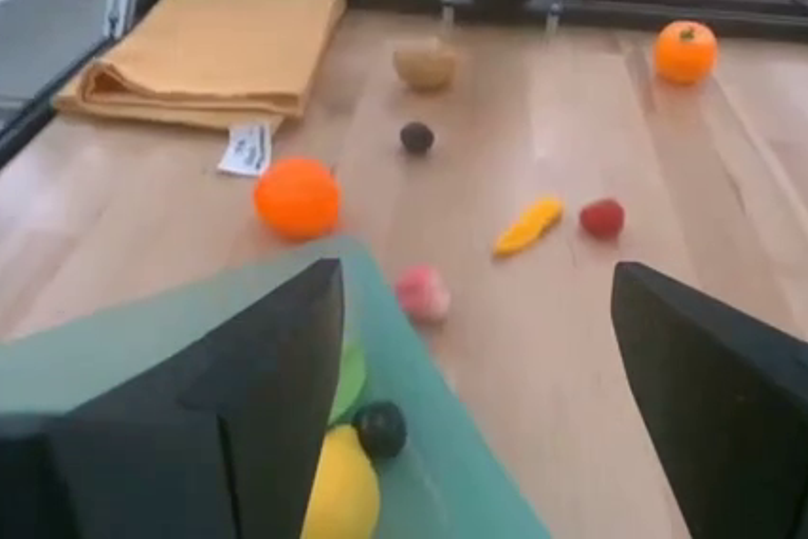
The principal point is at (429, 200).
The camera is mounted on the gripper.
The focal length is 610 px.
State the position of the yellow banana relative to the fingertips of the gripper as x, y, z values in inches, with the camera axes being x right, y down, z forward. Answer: (2.4, -0.1, 11.2)
